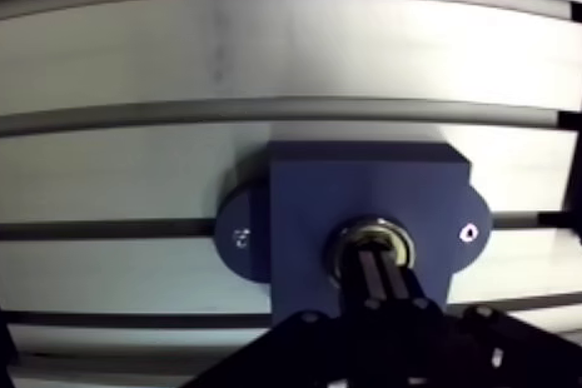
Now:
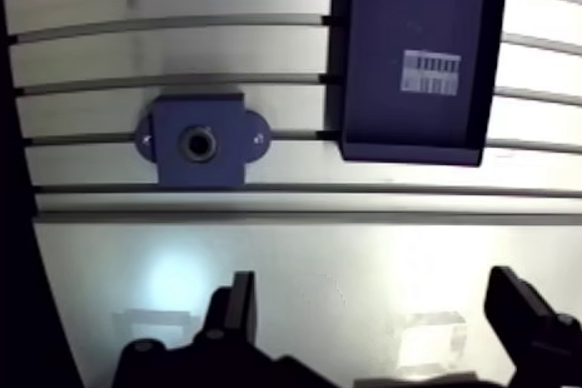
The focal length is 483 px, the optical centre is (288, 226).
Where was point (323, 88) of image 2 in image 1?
[572, 138]
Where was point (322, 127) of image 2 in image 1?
[560, 205]
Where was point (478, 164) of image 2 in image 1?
out of view
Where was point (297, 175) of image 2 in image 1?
[507, 288]
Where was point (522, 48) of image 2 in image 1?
out of view
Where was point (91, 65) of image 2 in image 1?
[116, 73]
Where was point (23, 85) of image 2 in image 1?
out of view
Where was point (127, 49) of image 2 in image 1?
[198, 37]
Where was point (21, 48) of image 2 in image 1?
out of view
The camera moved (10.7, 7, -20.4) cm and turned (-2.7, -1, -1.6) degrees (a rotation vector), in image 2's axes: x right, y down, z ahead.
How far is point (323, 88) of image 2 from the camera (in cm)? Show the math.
Same point in image 1: (572, 138)
Lens distortion: too large to triangulate
Estimated depth ≈ 39.1 cm
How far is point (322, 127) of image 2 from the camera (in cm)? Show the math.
Same point in image 1: (560, 205)
Lens distortion: too large to triangulate
Estimated depth ≈ 40.8 cm
